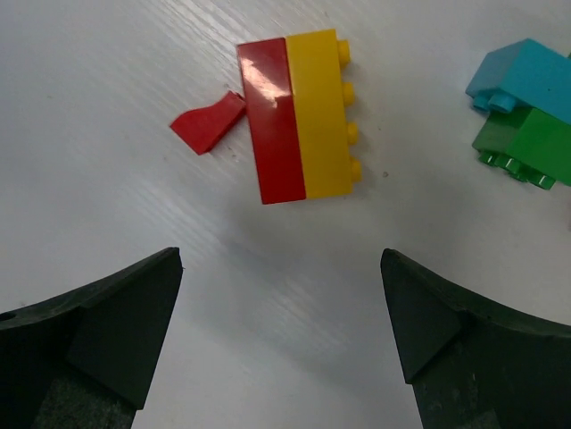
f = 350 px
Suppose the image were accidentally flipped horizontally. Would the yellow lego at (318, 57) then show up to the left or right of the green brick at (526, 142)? Right.
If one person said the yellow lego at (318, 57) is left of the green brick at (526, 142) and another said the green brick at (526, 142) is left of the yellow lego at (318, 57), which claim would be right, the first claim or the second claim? The first claim.
